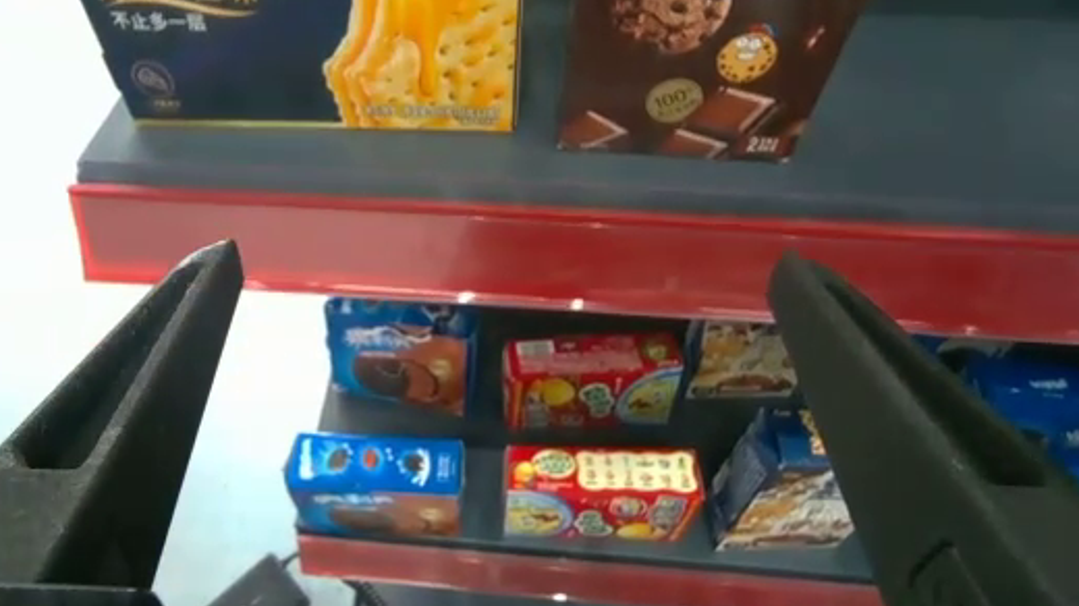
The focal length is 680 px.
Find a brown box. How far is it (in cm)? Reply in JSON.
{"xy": [714, 7], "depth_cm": 21.6}
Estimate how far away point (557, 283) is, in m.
0.272
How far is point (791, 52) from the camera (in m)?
0.226
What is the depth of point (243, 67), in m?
0.264
